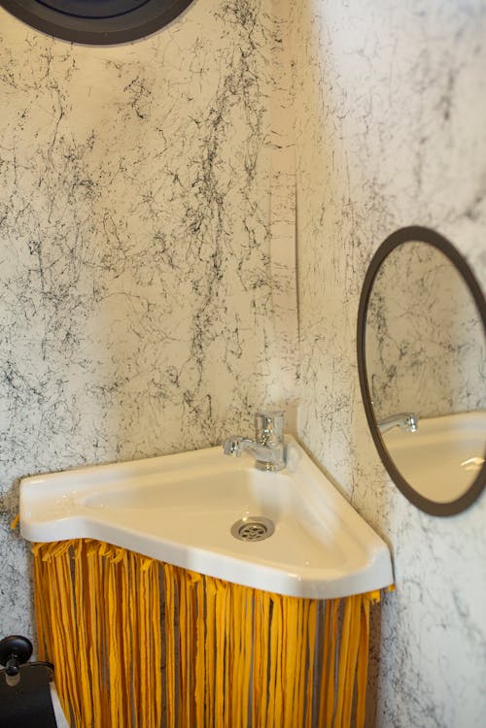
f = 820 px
the drain cover at (253, 528) end-to-end length: 6 cm
depth at the sink rim at (216, 561): 102 cm
longest extent of the sink rim at (216, 561): 50 cm
viewer distance to the stainless steel faucet at (261, 442): 122 cm
